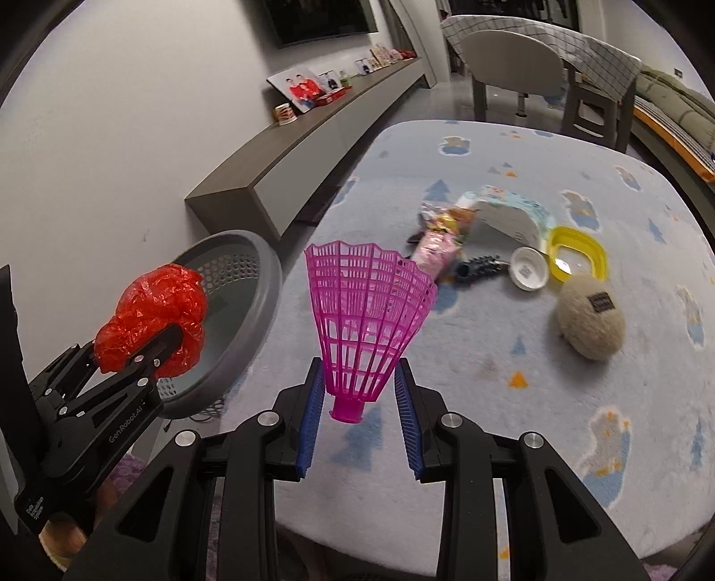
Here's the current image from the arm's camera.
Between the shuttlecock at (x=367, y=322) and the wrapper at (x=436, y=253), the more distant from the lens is the wrapper.
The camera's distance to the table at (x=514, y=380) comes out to 7.1 inches.
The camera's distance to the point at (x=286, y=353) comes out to 9.5 inches.
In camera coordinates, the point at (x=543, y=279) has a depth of 8.4 inches.
